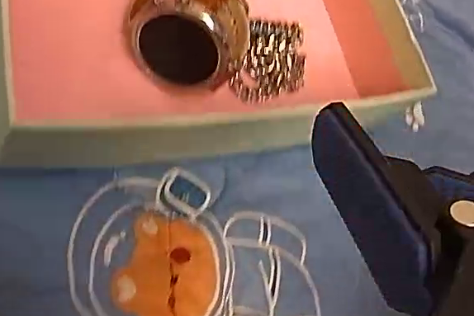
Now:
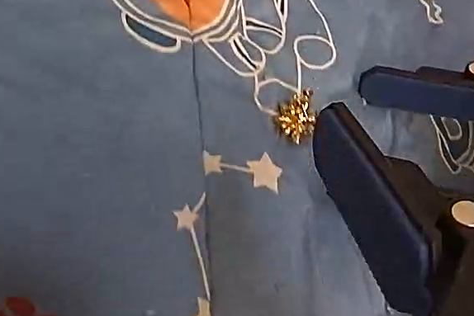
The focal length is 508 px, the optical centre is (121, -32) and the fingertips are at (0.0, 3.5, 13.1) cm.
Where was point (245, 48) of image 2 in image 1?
out of view
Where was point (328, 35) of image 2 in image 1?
[316, 313]
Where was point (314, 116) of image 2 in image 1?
out of view
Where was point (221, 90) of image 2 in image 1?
out of view
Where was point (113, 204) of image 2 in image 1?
out of view
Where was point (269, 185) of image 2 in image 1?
out of view
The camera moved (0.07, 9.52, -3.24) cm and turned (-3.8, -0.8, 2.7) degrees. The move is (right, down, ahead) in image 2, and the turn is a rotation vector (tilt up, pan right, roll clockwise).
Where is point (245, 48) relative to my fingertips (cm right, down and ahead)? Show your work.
Match in image 1: out of view, so can't triangulate
Depth by eye: about 18.3 cm
Right of the camera: about 4.6 cm
Down from the camera: about 3.0 cm
Offset = (right, down, depth) - fingertips = (4.6, 3.0, 18.3) - (0.0, 3.5, 13.1) = (4.6, -0.5, 5.2) cm
Between the fingers? no
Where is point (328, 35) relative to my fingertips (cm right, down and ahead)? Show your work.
Match in image 1: (316, 313)
Lens distortion: too large to triangulate
Depth by eye: about 19.9 cm
Right of the camera: about 8.7 cm
Down from the camera: about 2.8 cm
Offset = (right, down, depth) - fingertips = (8.7, 2.8, 19.9) - (0.0, 3.5, 13.1) = (8.7, -0.7, 6.8) cm
Between the fingers? no
